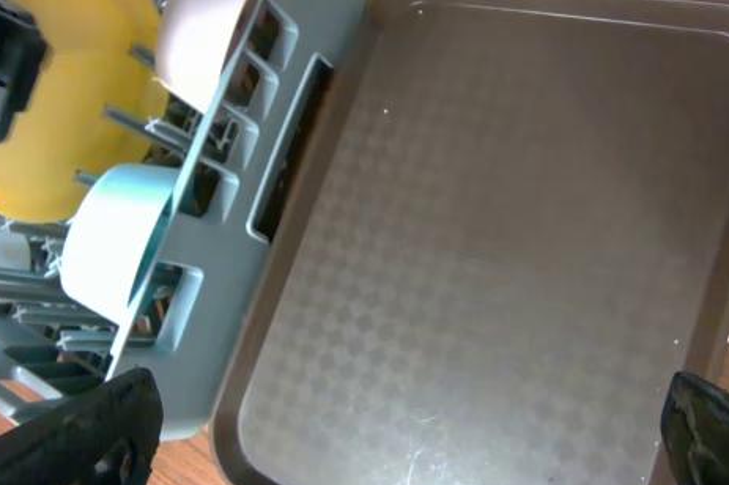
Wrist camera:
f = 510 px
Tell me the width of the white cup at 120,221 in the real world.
5.3 cm
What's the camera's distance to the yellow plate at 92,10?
34.9 cm
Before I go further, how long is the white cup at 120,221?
9.8 cm
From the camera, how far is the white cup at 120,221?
31.0 cm
